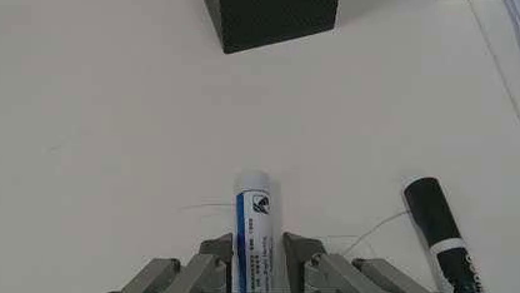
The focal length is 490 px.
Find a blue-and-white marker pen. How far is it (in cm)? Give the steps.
Location: (254, 242)
Endpoints: (236, 232), (271, 232)
Size in pixels = 271 - 236 = 35 px
True size ≈ 1.6 cm
Depth = focal length × true size / size in pixels = 490 × 1.6 / 35 = 22.4 cm
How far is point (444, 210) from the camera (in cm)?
22.0
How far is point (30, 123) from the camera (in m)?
0.275
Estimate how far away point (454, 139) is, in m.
0.258
